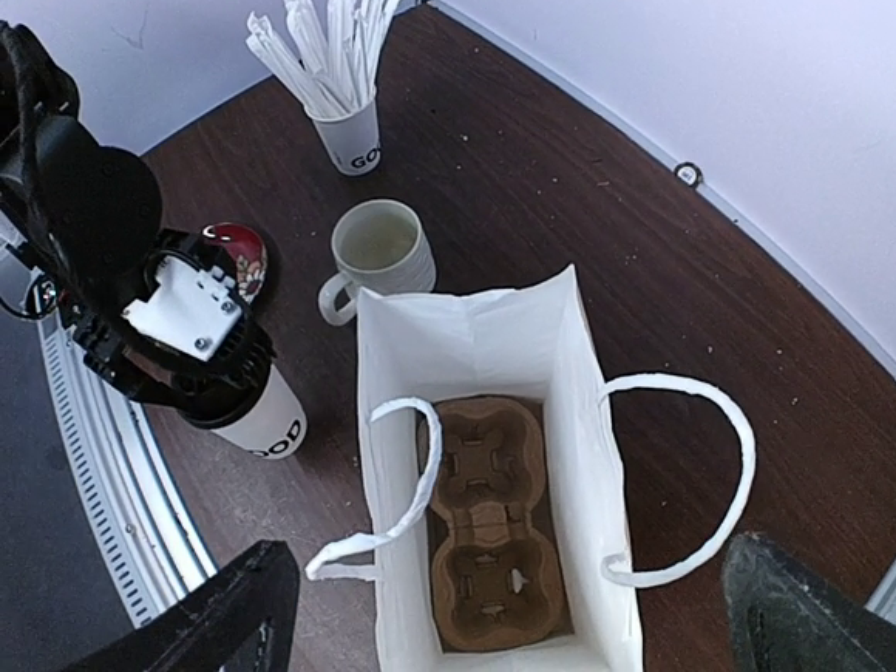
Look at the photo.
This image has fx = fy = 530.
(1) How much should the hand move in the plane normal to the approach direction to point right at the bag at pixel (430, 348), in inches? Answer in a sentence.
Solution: Shift 1.8 inches left and 2.6 inches down.
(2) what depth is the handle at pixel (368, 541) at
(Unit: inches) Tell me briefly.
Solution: 5.1 inches, roughly.
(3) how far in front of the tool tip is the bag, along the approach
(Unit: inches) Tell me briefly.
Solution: 8.3 inches or so.
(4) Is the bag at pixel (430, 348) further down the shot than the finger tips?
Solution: No.
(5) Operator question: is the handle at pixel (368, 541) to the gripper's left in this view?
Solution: yes
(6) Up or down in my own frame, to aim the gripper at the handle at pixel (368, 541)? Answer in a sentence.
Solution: It's down.
